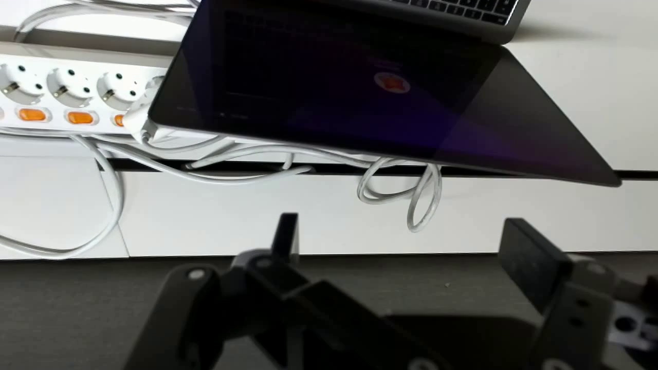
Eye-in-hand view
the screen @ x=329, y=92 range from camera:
9.9 inches
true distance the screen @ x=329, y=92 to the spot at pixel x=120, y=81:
8.9 inches
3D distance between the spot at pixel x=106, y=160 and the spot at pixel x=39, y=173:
3.7 inches
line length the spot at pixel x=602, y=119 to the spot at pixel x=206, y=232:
21.5 inches
